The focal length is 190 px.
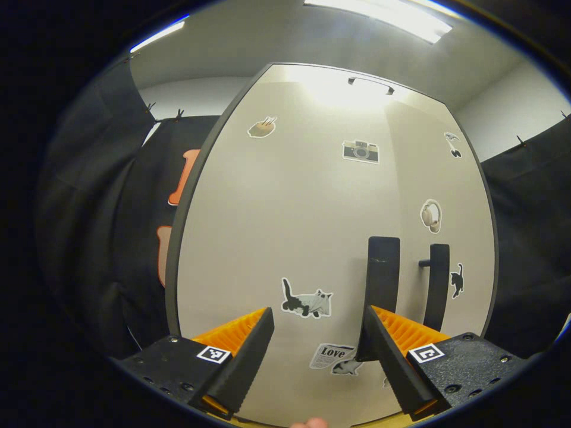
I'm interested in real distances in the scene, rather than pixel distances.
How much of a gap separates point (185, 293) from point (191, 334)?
0.199 feet

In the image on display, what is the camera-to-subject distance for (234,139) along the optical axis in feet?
0.828

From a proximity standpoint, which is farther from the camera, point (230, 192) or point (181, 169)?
point (181, 169)

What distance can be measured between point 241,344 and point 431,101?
0.649 m

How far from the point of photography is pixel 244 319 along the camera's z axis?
0.123m

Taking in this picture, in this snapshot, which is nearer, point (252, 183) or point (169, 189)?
point (252, 183)

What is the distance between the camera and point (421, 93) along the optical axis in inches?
12.85

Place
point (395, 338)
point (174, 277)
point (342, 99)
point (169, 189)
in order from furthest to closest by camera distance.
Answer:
point (169, 189), point (342, 99), point (174, 277), point (395, 338)

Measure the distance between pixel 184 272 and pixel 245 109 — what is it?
0.291 m

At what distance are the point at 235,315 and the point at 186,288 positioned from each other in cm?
6.8

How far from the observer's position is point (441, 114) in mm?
300

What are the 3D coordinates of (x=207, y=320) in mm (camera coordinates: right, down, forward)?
(-97, 136, 174)

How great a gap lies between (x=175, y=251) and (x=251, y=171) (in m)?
0.145

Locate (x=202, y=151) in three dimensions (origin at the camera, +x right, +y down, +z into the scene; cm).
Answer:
(-12.2, -9.8, 24.1)

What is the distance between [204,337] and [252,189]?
0.185 m

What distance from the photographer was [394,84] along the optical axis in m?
0.332

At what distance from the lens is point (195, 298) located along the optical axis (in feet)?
0.603

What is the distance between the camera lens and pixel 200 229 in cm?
21.0

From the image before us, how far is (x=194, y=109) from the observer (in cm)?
92.2

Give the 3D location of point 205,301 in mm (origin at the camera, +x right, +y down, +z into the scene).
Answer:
(-96, 111, 183)

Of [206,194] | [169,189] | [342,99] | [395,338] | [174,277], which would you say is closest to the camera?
[395,338]

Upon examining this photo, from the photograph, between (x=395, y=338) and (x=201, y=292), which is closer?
(x=395, y=338)

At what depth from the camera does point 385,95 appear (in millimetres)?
307
